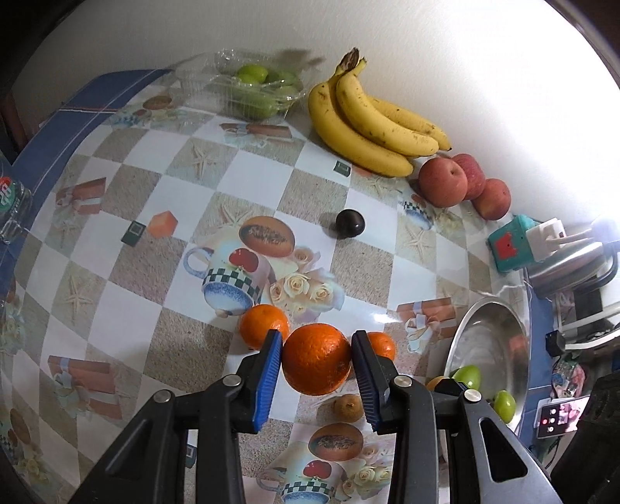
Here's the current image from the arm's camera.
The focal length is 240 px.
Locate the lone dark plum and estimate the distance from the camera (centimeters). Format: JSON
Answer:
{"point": [350, 224], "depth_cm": 22.4}
